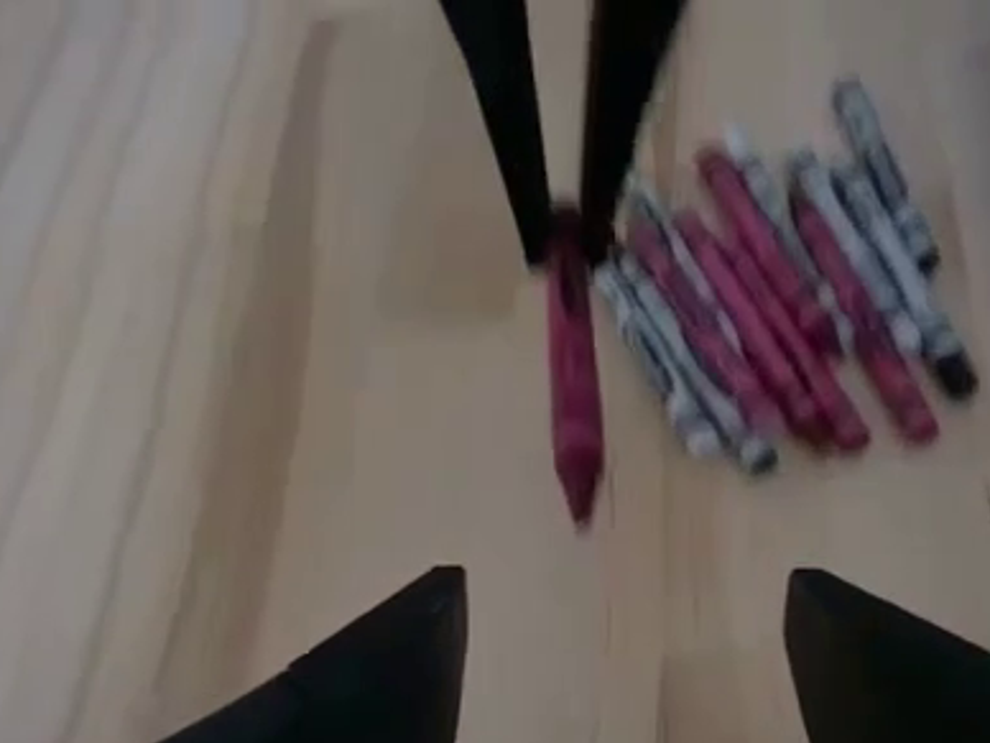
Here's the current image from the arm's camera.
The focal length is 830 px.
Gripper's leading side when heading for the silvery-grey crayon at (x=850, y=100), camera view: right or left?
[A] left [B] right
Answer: B
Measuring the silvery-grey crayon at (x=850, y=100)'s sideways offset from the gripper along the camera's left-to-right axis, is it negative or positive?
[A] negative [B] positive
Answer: B
